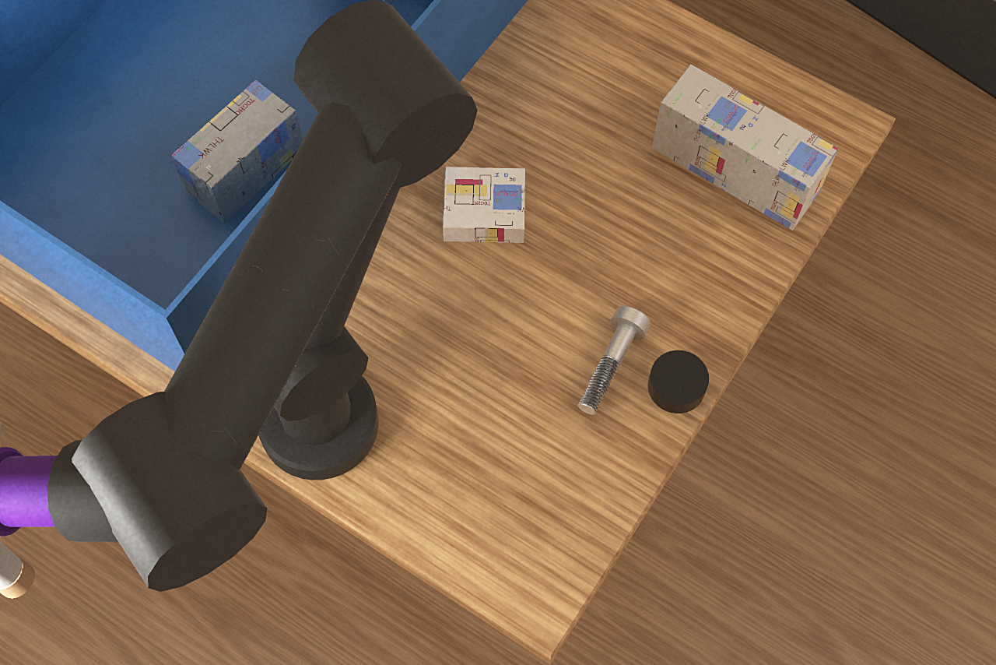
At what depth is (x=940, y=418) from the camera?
2214 millimetres

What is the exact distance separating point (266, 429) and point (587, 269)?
369mm

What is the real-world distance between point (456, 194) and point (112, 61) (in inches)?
16.86

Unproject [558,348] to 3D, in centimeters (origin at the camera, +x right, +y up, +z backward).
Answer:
(6.1, -1.6, -138.3)

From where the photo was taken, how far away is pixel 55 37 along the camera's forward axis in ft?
4.969

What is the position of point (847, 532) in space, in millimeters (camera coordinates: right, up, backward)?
(545, -311, -2135)

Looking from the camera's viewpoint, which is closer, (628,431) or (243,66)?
(628,431)

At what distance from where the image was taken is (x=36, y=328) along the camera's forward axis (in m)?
2.274

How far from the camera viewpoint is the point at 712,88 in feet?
4.620

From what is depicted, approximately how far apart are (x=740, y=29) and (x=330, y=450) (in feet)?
5.016

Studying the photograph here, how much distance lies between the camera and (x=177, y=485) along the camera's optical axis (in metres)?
0.855

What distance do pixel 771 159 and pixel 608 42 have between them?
10.65 inches

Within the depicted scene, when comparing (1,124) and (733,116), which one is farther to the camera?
(1,124)

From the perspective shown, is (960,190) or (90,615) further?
(960,190)

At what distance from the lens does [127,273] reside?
1.413 metres

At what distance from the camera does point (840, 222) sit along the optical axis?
236.4 cm

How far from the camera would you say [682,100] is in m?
1.402
